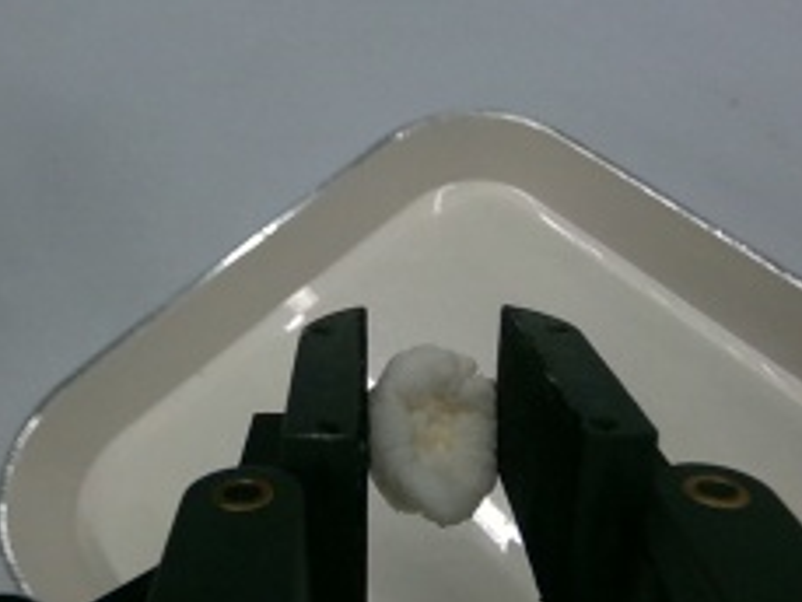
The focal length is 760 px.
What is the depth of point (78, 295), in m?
0.20
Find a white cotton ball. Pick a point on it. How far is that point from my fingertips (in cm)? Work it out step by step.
Where the fingertips would meet: at (429, 365), depth ≈ 11.2 cm
White cotton ball: at (429, 397), depth ≈ 8.8 cm
Forward = object depth - fingertip depth = 8.8 - 11.2 = -2.4 cm
Right of the fingertips ≈ -0.2 cm
Down from the fingertips ≈ 0.2 cm
Distance = sqrt(forward^2 + right^2 + down^2) = sqrt((-2.4)^2 + (-0.2)^2 + 0.2^2) = 2.4 cm
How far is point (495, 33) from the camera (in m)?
0.23
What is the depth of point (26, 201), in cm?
22.6
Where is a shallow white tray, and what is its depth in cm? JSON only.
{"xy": [478, 218], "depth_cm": 19.0}
